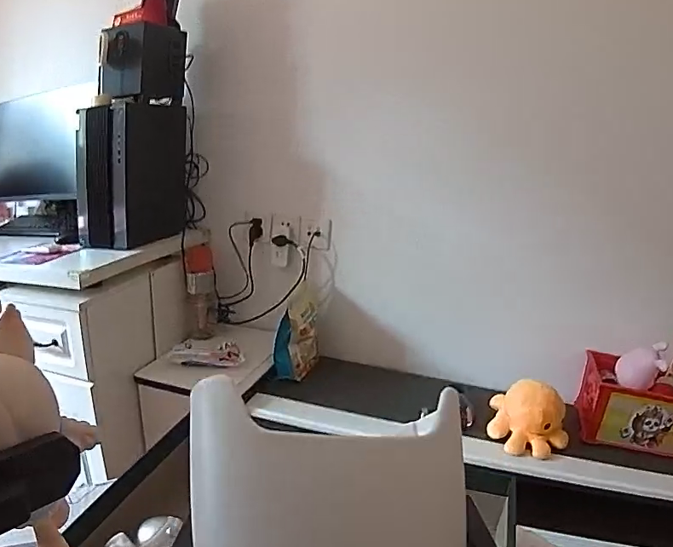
Locate a matte grey notched plastic shell with one point.
=> column 327, row 543
